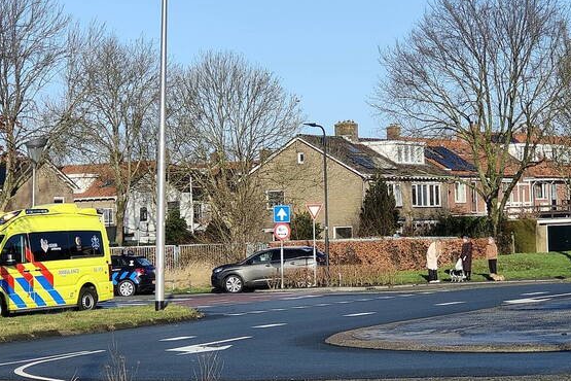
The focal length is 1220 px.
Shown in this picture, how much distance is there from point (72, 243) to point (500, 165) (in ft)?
108

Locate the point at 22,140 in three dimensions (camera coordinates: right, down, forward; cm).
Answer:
(-626, -118, 2964)

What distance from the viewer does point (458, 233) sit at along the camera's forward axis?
70.8 m

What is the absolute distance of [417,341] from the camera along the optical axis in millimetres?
18516

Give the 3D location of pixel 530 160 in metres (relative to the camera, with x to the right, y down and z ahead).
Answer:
(12.17, -1.52, 60.00)

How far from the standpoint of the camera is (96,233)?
30835 millimetres

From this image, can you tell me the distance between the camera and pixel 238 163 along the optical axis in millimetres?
67520

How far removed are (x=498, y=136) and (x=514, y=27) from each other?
5.97 meters

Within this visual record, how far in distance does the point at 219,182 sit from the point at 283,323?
1613 inches

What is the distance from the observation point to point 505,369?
13959 millimetres

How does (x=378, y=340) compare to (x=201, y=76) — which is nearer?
(x=378, y=340)

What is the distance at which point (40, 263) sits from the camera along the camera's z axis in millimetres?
29283

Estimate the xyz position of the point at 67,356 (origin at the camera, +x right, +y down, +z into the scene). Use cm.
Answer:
(-333, 255, 1890)

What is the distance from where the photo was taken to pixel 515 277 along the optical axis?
45122mm

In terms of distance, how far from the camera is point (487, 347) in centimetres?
1672

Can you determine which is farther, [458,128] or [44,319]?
[458,128]

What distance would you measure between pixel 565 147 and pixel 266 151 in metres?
17.0

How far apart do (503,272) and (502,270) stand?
2.16 ft

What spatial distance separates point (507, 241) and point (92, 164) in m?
24.5

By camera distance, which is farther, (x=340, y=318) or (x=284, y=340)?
(x=340, y=318)

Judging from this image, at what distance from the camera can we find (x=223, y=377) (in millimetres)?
14550

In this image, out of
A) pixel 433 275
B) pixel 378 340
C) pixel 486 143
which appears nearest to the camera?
pixel 378 340

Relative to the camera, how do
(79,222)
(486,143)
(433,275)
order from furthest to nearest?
1. (486,143)
2. (433,275)
3. (79,222)
